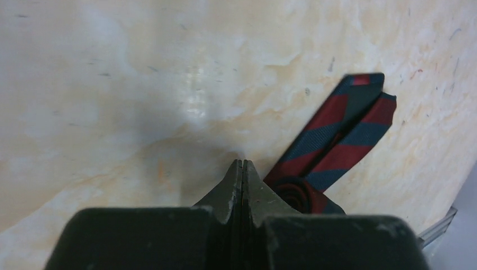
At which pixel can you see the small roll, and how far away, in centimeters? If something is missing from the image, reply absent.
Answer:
column 297, row 194, 16.8 cm
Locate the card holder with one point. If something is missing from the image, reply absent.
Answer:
absent
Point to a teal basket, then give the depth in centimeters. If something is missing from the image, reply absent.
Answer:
absent
